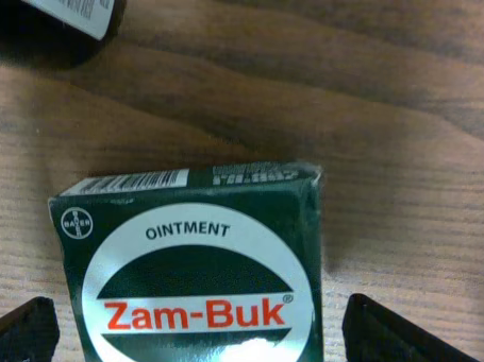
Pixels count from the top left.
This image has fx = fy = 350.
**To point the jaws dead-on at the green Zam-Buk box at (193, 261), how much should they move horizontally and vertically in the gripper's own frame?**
Right 0.1 inches, then up 0.9 inches

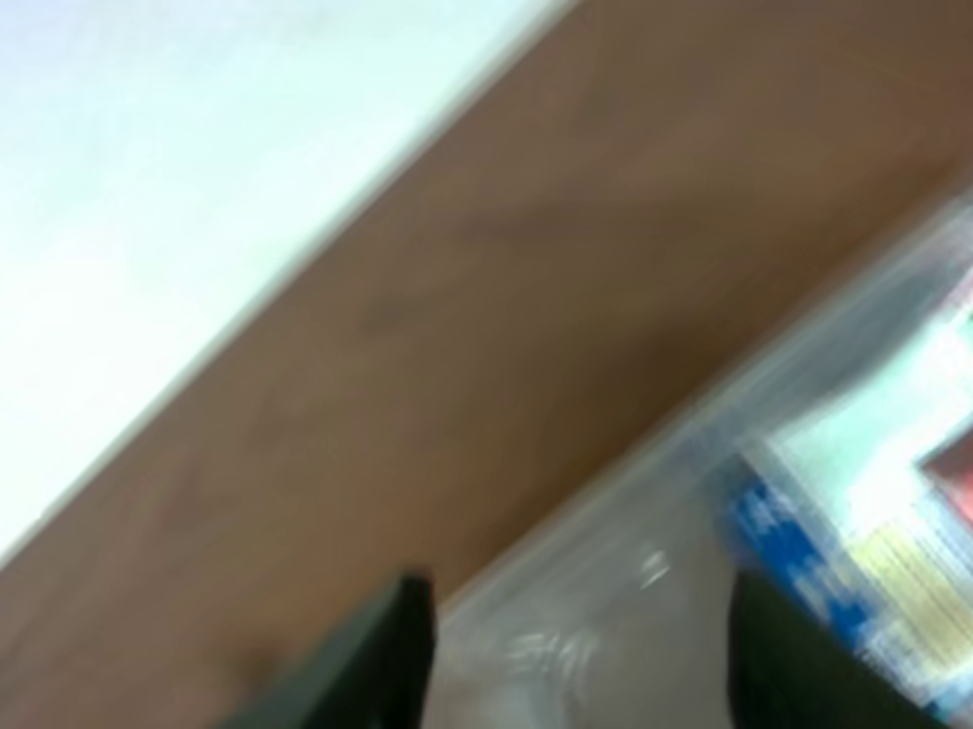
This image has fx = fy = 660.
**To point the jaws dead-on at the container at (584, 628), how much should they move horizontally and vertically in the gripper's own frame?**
Right 0.4 inches, then down 7.0 inches

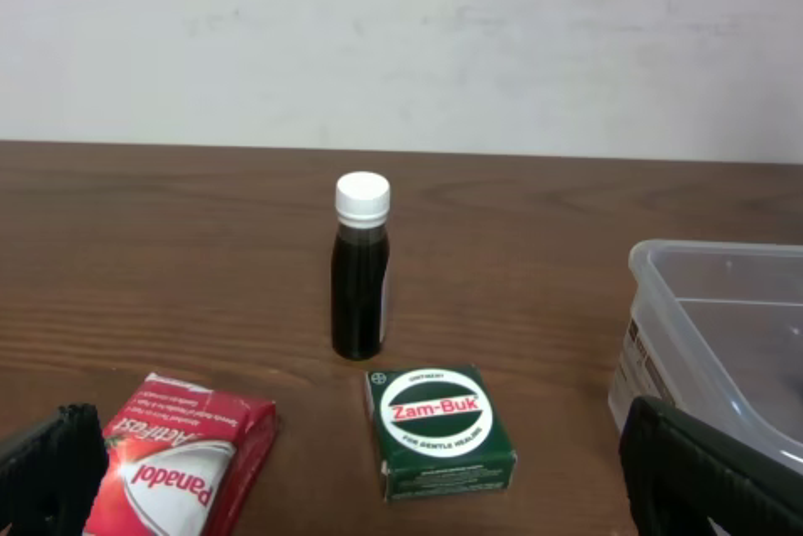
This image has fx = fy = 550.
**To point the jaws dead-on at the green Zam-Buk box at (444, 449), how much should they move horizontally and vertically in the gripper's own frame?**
Right 1.8 inches, then down 5.2 inches

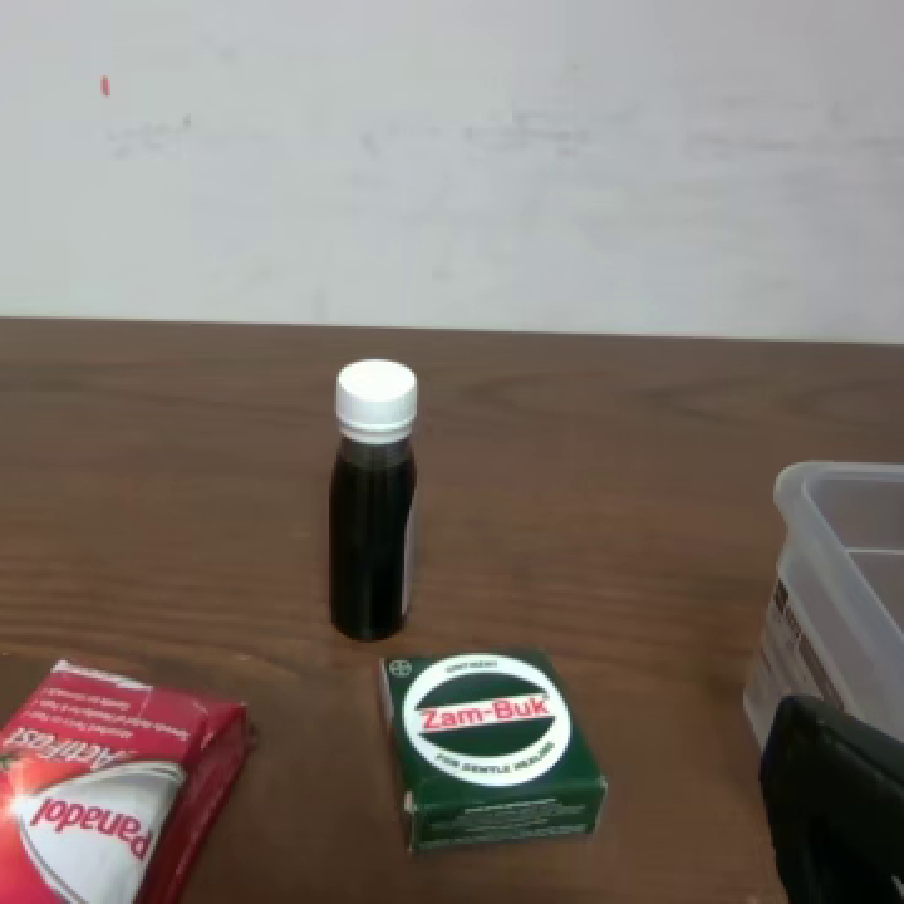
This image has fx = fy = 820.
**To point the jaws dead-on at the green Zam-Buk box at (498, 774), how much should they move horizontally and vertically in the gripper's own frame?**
Right 1.8 inches, then down 5.2 inches

